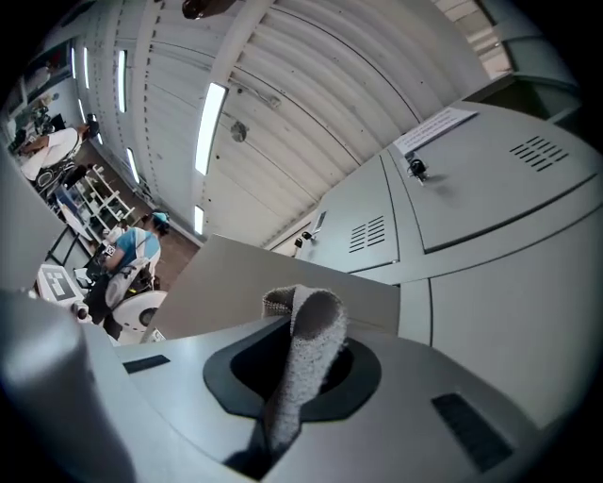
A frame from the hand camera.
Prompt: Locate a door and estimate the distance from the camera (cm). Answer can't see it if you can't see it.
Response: (245,283), 13.6 centimetres

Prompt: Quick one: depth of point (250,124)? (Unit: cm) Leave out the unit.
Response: 135.6

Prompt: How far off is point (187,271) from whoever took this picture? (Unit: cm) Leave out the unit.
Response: 14.1

